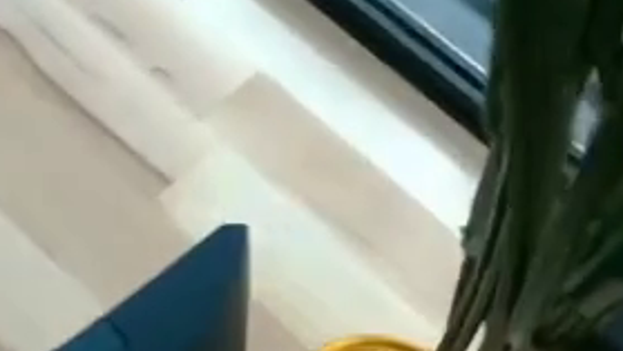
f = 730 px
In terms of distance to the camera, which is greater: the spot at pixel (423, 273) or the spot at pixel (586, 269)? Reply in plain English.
The spot at pixel (423, 273), it's more distant.
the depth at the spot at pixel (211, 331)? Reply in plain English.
It's 7.7 cm away.
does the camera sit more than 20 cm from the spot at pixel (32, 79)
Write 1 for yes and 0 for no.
1
